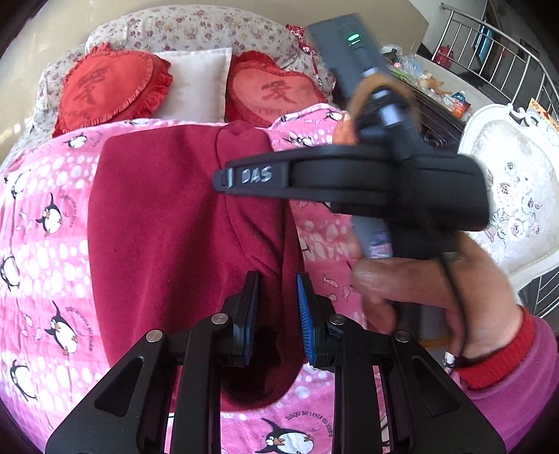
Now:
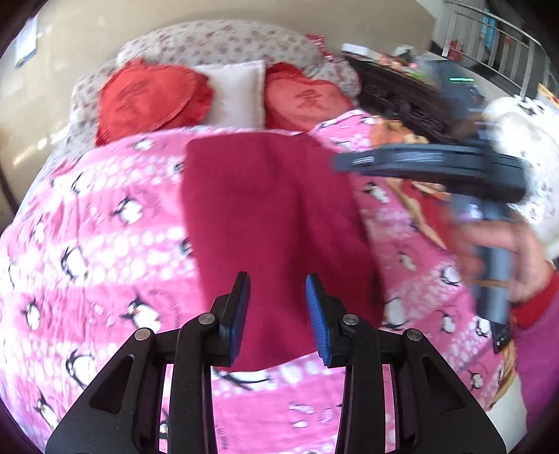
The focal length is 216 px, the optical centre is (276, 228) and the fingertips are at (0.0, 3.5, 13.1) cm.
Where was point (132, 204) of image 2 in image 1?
[55, 211]
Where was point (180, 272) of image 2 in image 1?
[91, 290]
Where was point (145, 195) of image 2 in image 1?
[66, 201]
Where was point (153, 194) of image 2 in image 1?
[73, 200]
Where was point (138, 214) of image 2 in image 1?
[58, 223]
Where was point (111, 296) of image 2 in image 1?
[38, 309]
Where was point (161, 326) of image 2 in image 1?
[77, 345]
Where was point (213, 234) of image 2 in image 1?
[107, 251]
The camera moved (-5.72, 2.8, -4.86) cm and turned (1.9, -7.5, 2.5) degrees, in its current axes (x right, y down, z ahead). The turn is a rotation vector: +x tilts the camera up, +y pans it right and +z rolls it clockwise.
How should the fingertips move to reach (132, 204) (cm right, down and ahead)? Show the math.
Match in image 1: (55, 211)
Lens distortion: too large to triangulate
Estimated depth ~ 23.5 cm
Right of the camera ~ -18.7 cm
Down from the camera ~ -3.2 cm
From the fingertips = (right, down, depth) - fingertips = (-18.7, -3.2, 23.5) - (0.0, 3.5, 13.1) = (-18.7, -6.7, 10.4) cm
Is that point where the fingertips would close? no
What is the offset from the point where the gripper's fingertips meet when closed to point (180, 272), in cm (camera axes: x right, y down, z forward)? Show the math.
Match in image 1: (91, 290)
Lens distortion: too large to triangulate
Estimated depth ~ 22.4 cm
Right of the camera ~ -10.8 cm
Down from the camera ~ 4.9 cm
From the fingertips = (right, down, depth) - fingertips = (-10.8, 4.9, 22.4) - (0.0, 3.5, 13.1) = (-10.8, 1.4, 9.3) cm
Is that point where the fingertips would close? no
